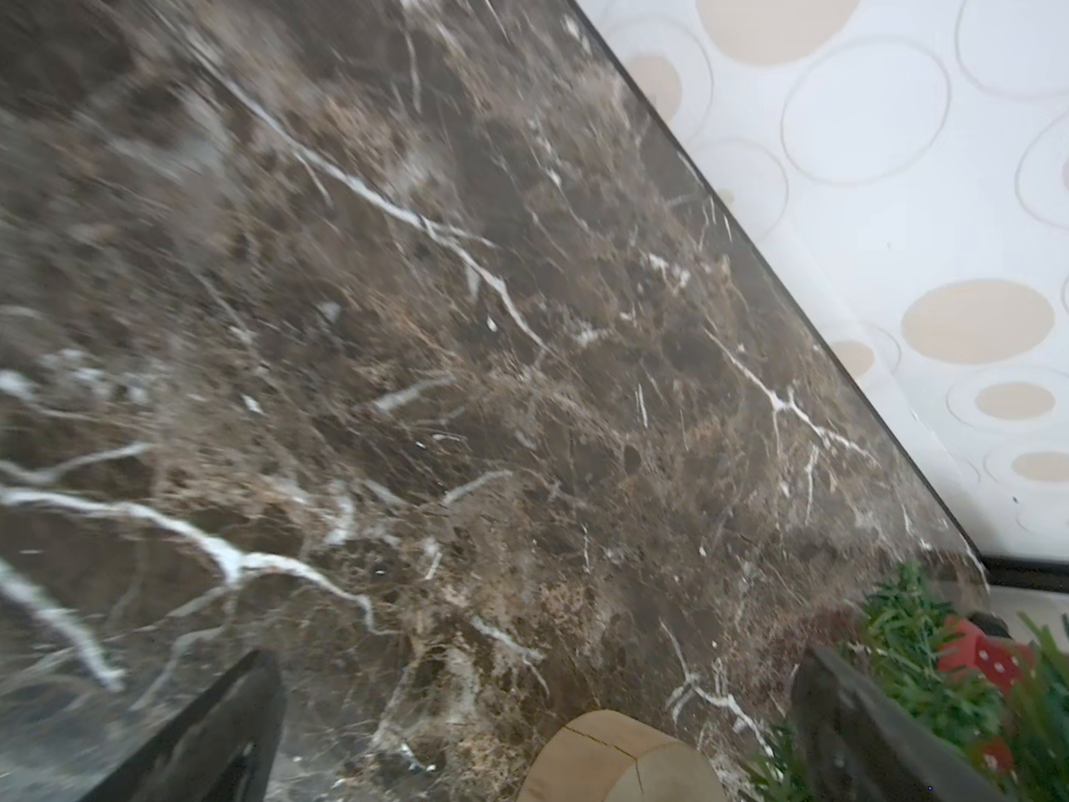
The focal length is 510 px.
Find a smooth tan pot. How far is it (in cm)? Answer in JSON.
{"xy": [614, 775], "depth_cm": 23.0}
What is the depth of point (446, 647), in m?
0.235
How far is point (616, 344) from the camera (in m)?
0.328
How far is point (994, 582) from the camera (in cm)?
70.2
